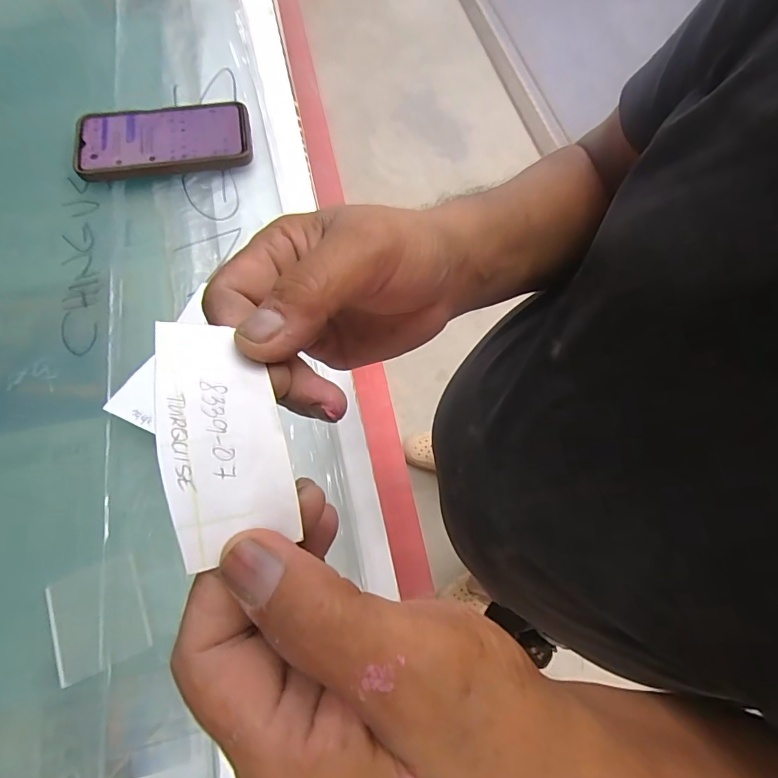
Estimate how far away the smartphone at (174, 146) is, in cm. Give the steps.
Opposite edges: (74, 151), (251, 135)
True size across the line of sight ≈ 17.4 cm
Size in the image = sqrt((251 - 74)^2 + (151 - 135)^2) = 178 px
Focal length ≈ 440 px
Depth = focal length * true size / size in the image = 440 * 17.4 / 178 = 43.0 cm
